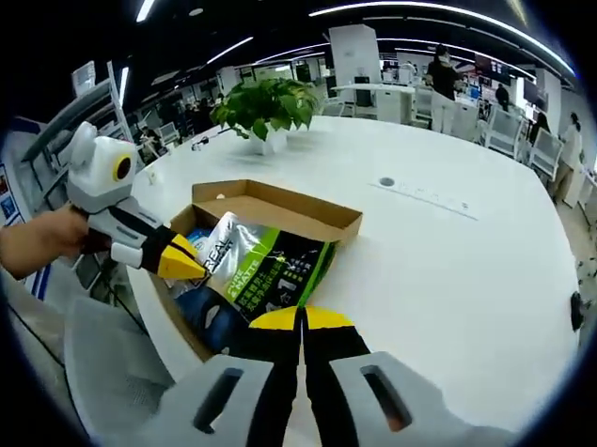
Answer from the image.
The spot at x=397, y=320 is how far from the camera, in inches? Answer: 8.7 in.
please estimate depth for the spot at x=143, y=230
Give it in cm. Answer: 16.0 cm.
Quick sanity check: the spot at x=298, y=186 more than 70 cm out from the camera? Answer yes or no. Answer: No.
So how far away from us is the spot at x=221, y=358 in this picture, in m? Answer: 0.056 m.
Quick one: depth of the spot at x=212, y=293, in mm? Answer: 163 mm.
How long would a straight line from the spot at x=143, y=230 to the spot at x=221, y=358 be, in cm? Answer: 17.4 cm.
